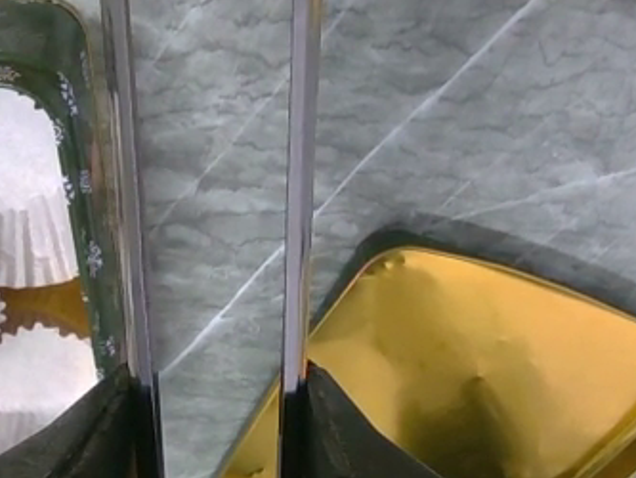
Distance of the spot at pixel <230, 327> from the lens, in centimeters?
Roughly 28.7 cm.
How far does the spot at pixel <428, 234> lie from the point of view of this shot, in centimeters?
Roughly 27.3 cm.
Range to the spot at pixel <545, 352>, in centimeters?
Roughly 31.5 cm.
The spot at pixel <42, 94> from the spot at pixel <428, 234>, distance, in centimeters?
Roughly 14.8 cm.
Compute the depth of the spot at pixel <100, 452> in camera coordinates. In centimeters, please.
Roughly 10.1 cm.
The spot at pixel <598, 413> is less than 20 cm from camera, true? Yes or no?
No.
How far does the spot at pixel <8, 222> lie from the point of view of this shot, in centimeters?
Roughly 23.1 cm.
Let me check the distance from the spot at pixel <230, 327> to the spot at pixel <545, 352>. In centimeters, please.
Roughly 13.1 cm.
